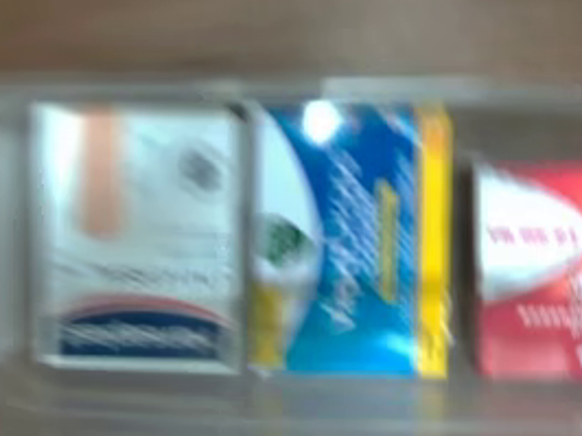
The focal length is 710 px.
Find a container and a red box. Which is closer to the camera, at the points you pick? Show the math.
Container: at (462, 432), depth ~ 33.1 cm
Red box: at (565, 213), depth ~ 28.7 cm
Depths: 28.7 < 33.1
Closer: red box
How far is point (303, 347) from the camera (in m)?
0.297
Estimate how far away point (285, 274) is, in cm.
29.6
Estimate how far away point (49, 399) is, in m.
0.337
